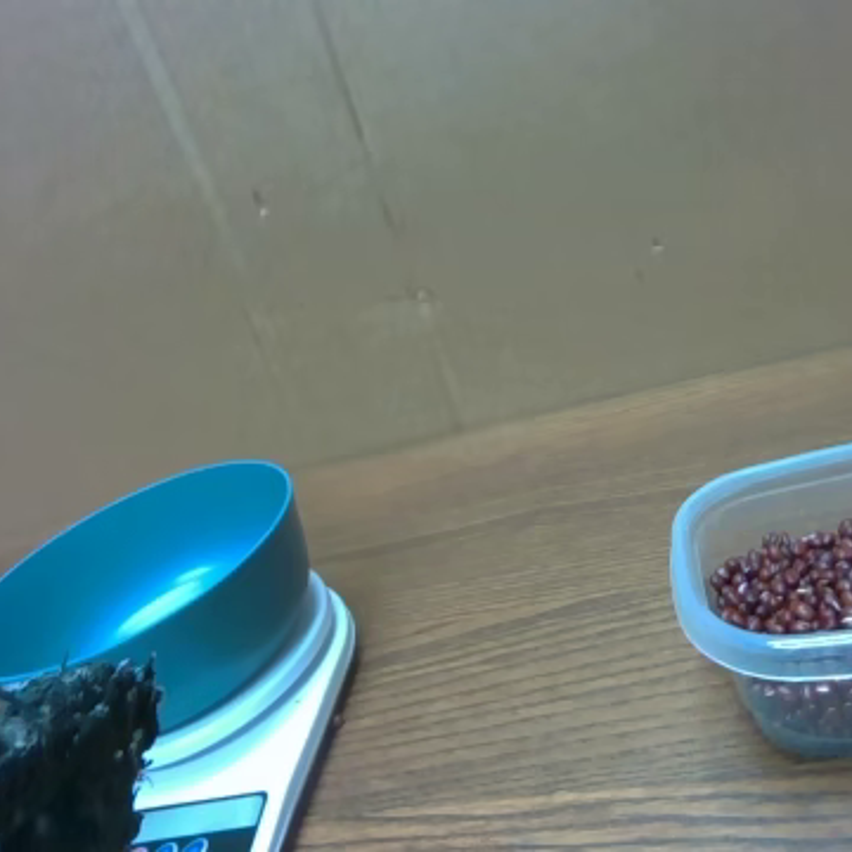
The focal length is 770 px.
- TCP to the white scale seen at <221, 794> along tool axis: 0.160 m
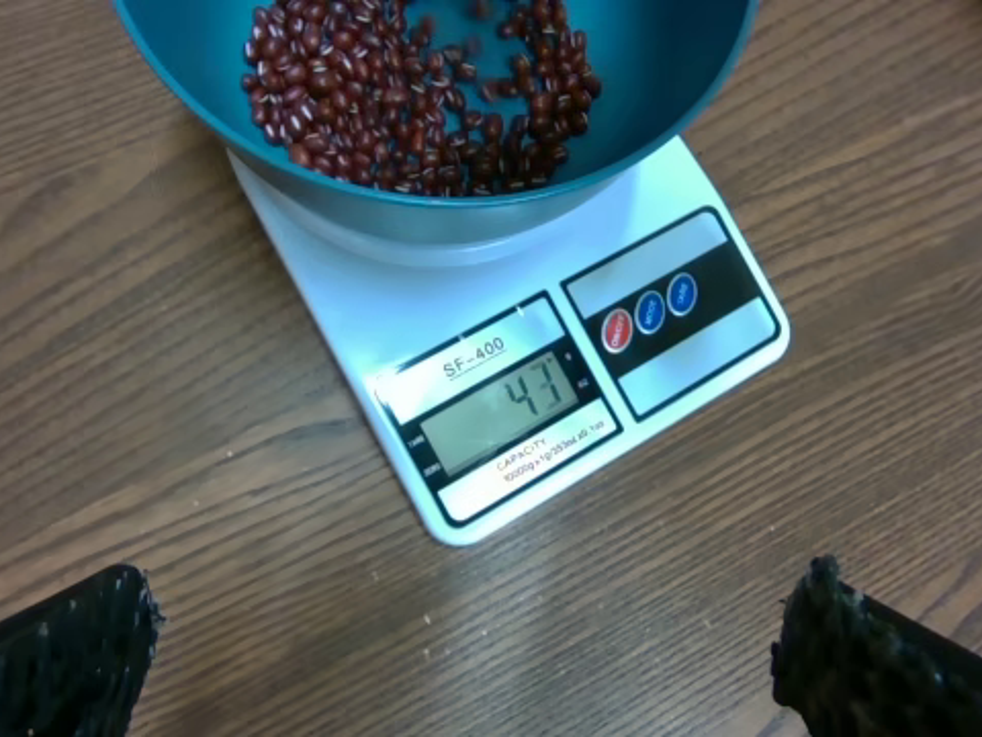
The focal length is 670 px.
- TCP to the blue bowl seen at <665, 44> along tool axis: 0.156 m
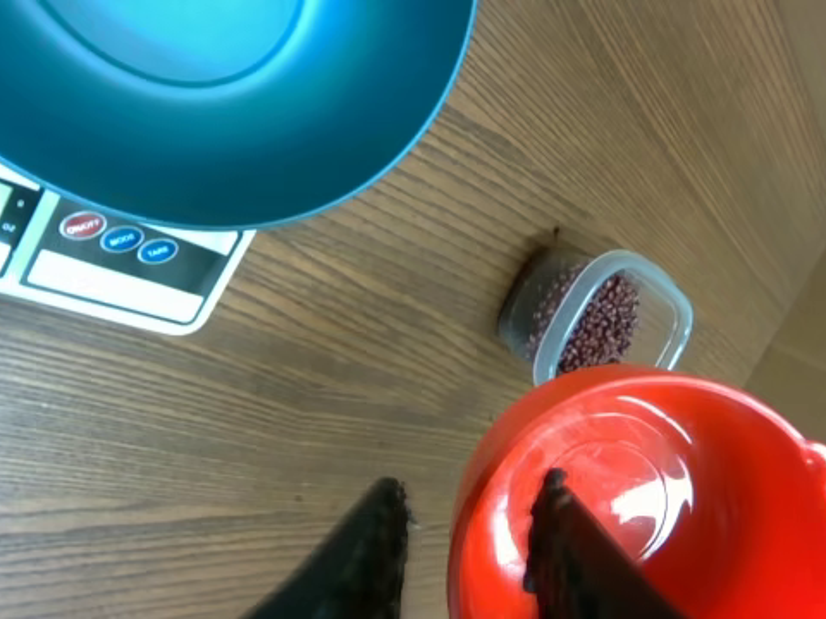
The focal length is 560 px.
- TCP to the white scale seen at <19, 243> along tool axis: 0.130 m
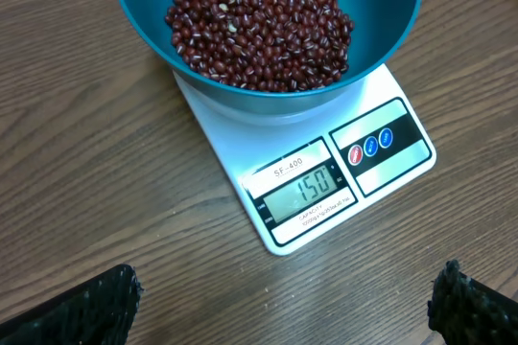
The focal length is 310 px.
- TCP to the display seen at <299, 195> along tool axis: 0.123 m
